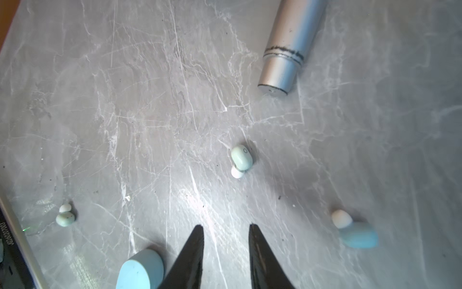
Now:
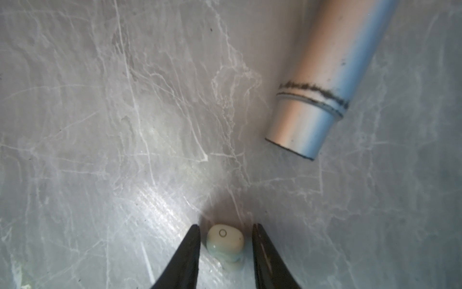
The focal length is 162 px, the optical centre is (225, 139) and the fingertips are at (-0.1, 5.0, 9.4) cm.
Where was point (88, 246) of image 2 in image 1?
[160, 170]
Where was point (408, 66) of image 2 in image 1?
[360, 28]
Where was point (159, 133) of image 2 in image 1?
[198, 98]
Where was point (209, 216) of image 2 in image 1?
[229, 146]
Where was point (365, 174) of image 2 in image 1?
[334, 107]
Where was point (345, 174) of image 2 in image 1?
[319, 108]
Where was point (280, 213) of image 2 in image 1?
[275, 140]
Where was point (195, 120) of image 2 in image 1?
[219, 87]
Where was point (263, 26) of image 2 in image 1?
[257, 25]
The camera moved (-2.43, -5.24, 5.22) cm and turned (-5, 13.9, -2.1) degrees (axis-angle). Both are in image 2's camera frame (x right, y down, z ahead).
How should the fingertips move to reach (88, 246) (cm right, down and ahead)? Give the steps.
In image 1: (160, 170)
Lens distortion: small
With the camera's turn undone = (160, 170) rotated by (5, -13.9, 2.1) degrees = (109, 155)
Disparity in y = 155 − 246 = -91 px
Pixels from centre = 155 − 139 = 16 px
Depth = (focal length × move down − pixels from centre × move ahead) ÷ disparity = (162 × (-5.24) − 16 × 5.22) ÷ (-91) = (-848.88 − 83.52) ÷ (-91) = -932.4 ÷ (-91) = 10.2 cm
Right of the camera ≈ -8.6 cm
Down from the camera ≈ 6.3 cm
Offset = (right, down, depth) − fingertips = (-8.6, 6.3, 10.2) − (-0.1, 5.0, 9.4) = (-8.5, 1.3, 0.8) cm
Between the fingers? no
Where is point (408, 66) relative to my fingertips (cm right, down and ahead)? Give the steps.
In image 1: (360, 28)
Lens distortion: small
With the camera's turn undone = (360, 28) rotated by (5, -13.9, 2.1) degrees = (313, 30)
Disparity in x = 313 − 408 = -95 px
Pixels from centre = 313 − 225 = 88 px
Depth = (focal length × move right − pixels from centre × move ahead) ÷ disparity = (162 × (-2.43) − 88 × 5.22) ÷ (-95) = (-393.66 − 459.36) ÷ (-95) = -853.02 ÷ (-95) = 9.0 cm
Right of the camera ≈ 10.2 cm
Down from the camera ≈ -3.8 cm
Offset = (right, down, depth) − fingertips = (10.2, -3.8, 9.0) − (-0.1, 5.0, 9.4) = (10.3, -8.8, -0.4) cm
Between the fingers? no
